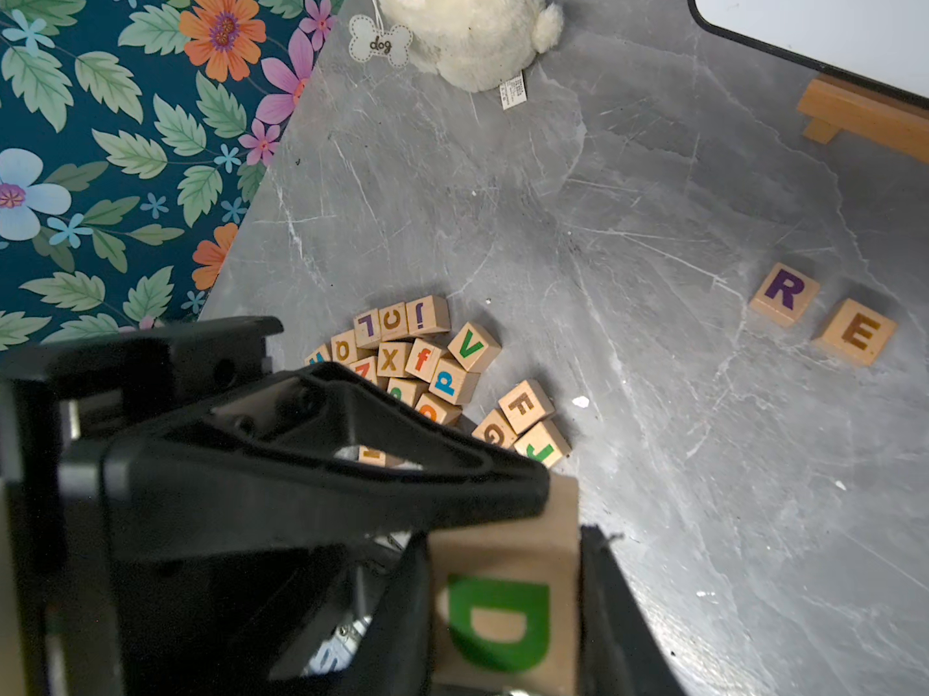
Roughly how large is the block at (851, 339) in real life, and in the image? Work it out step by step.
True size ~ 3.3 cm
Edges: (842, 357), (869, 309)
Apparent size = sqrt((869 - 842)**2 + (357 - 309)**2) = 55 px
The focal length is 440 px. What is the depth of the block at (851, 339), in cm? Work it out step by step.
Distance = focal length * true size / apparent size = 440 * 3.3 / 55 = 26.4 cm
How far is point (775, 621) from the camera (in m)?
0.287
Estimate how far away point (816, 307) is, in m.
0.306
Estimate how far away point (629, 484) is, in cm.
33.5
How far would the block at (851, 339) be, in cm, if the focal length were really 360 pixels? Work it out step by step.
Distance = focal length * true size / apparent size = 360 * 3.3 / 55 = 21.6 cm
